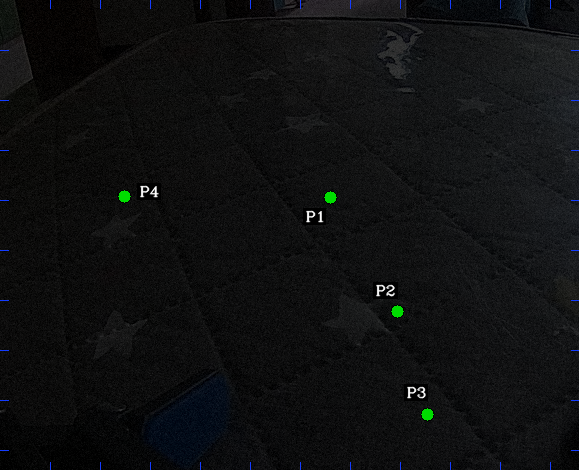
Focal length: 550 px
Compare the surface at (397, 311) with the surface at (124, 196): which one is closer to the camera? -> surface at (397, 311)
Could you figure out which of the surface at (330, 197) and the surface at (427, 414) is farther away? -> surface at (330, 197)
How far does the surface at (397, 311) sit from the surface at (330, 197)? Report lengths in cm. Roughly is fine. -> 7
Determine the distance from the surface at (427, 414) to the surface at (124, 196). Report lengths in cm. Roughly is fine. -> 18
